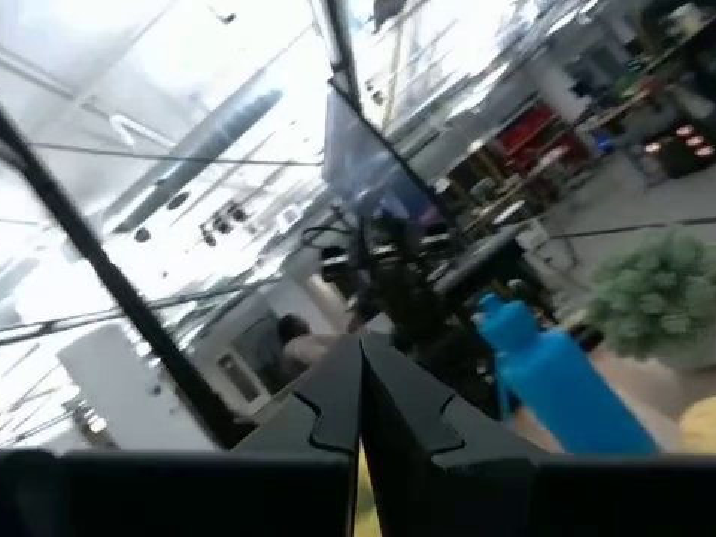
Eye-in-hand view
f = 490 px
- distance camera to the spot at pixel [669, 91] (m): 4.56
- the spot at pixel [157, 96] or the spot at pixel [193, 305] nearer camera: spot at pixel [157, 96]
- range the spot at pixel [677, 242] to the spot at pixel [57, 114] (m): 2.92
- the spot at pixel [66, 272] depth (from camera) (m): 3.72
- z offset the spot at pixel [57, 114] from the spot at pixel [677, 242] (m): 2.01
- the spot at pixel [360, 237] distance from lens (m): 0.64
